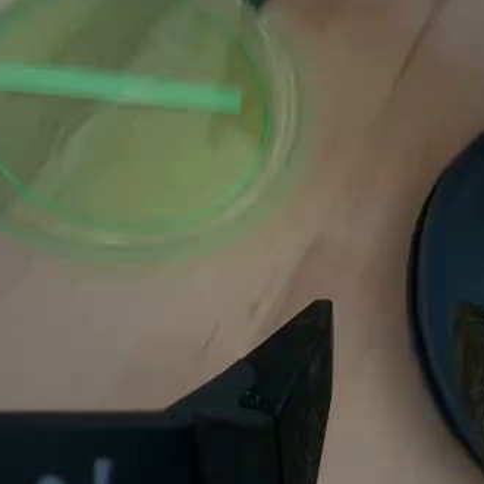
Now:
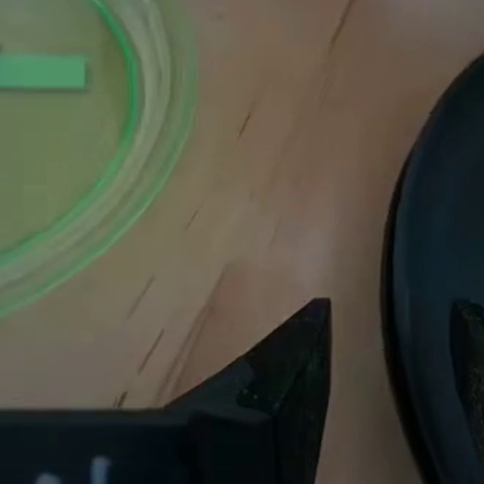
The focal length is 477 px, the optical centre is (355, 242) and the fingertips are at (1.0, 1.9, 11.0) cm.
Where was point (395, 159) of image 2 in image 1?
[427, 179]
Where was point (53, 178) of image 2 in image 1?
[221, 174]
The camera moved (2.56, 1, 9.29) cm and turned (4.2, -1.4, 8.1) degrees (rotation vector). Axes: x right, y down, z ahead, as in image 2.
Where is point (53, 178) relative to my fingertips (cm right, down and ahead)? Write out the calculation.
Same point in image 1: (221, 174)
Lens distortion: small
With the camera's turn undone = (221, 174) rotated by (-4.2, 1.4, -8.1) degrees = (229, 228)
Disparity in x = 229 - 53 = 176 px
Pixels from centre = 229 - 355 = -126 px
Depth = (focal length * move right - pixels from centre * move ahead) / disparity = (477 * 2.56 - (-126) * 9.29) / 176 = (1221.12 - (-1170.54)) / 176 = 2391.66 / 176 = 13.6 cm
Right of the camera = (x - centre x) * depth / focal length = (53 - 355) * 13.6 / 477 = -8.6 cm
Down from the camera = (y - centre y) * depth / focal length = (178 - 242) * 13.6 / 477 = -1.8 cm
Offset = (right, down, depth) - fingertips = (-8.6, -1.8, 13.6) - (1.0, 1.9, 11.0) = (-9.6, -3.7, 2.6) cm
Between the fingers? no
